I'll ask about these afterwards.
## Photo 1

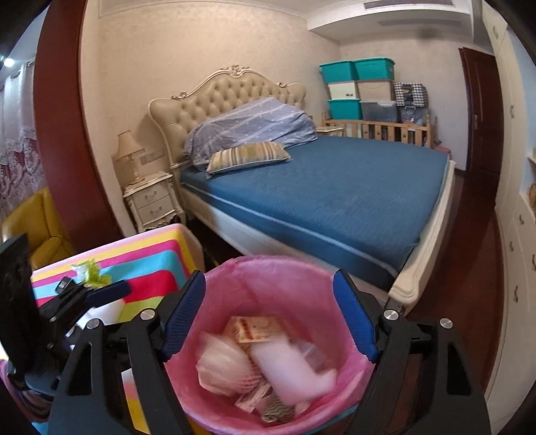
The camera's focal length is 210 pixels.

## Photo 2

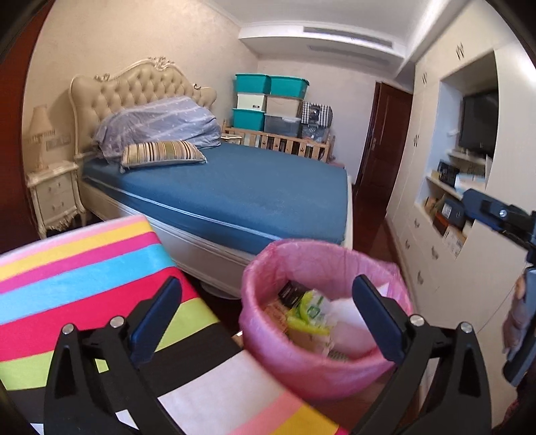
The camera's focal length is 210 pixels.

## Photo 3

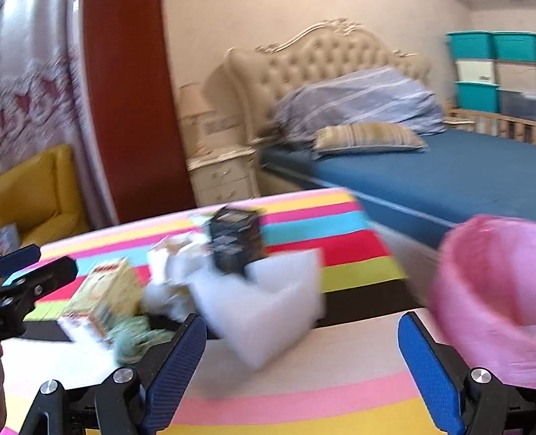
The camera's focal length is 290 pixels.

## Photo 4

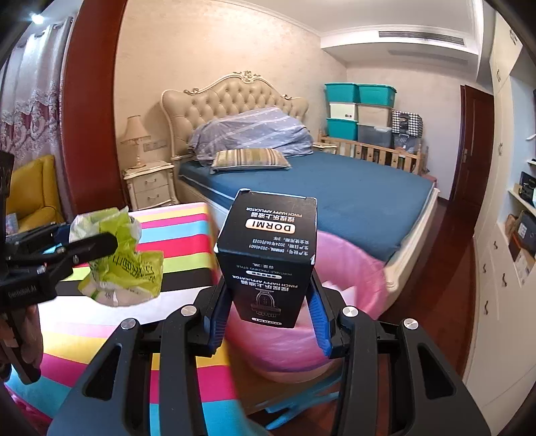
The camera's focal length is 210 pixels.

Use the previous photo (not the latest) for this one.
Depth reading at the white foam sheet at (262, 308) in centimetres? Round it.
Around 19 cm

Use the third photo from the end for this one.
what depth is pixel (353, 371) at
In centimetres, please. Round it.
Around 15 cm

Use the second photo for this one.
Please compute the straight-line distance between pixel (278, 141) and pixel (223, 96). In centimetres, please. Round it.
Around 120 cm

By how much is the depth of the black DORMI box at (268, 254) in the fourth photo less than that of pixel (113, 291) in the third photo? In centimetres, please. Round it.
17 cm

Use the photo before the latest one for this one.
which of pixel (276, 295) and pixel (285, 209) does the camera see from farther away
Pixel (285, 209)

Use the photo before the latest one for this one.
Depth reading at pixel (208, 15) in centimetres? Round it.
Around 172 cm

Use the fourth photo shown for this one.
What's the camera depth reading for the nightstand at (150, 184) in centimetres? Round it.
Around 158 cm

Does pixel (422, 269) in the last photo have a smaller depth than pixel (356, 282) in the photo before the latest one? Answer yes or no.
No

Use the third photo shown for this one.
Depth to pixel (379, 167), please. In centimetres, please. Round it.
Around 109 cm

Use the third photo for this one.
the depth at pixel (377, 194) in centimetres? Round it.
Around 100 cm

